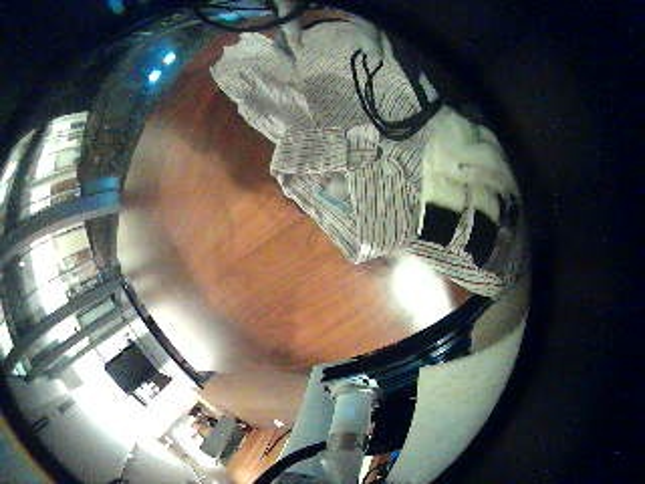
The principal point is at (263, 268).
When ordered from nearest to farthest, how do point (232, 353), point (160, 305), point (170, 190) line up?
point (170, 190) < point (232, 353) < point (160, 305)

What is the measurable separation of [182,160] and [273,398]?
276.2 cm

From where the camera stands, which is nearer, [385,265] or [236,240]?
[385,265]

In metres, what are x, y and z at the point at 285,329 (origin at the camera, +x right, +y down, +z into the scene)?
(0.036, 0.097, 0.226)

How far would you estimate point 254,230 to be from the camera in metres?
0.19

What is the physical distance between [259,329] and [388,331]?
0.20 m

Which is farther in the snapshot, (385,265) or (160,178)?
(160,178)

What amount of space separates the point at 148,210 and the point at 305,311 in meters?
0.38

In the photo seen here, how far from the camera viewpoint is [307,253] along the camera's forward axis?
17.0 cm

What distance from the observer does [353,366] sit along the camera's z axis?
0.942 feet

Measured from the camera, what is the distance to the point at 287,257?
0.600ft

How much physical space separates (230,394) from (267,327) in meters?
3.48

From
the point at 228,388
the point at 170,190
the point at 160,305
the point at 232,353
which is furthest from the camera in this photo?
the point at 228,388

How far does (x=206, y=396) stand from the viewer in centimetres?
361.6

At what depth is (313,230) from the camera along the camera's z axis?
0.518ft

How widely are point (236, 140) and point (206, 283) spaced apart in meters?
0.23

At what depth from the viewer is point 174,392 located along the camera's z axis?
3952mm

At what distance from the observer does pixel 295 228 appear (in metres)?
0.17

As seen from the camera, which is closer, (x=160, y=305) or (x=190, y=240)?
(x=190, y=240)

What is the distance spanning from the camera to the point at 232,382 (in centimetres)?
215.9

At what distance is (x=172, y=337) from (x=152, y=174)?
1.728 ft

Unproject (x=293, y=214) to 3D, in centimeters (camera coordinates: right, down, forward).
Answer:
(3.4, -6.0, 16.1)

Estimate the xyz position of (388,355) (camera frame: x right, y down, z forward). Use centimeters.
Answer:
(27.5, 19.3, 23.8)
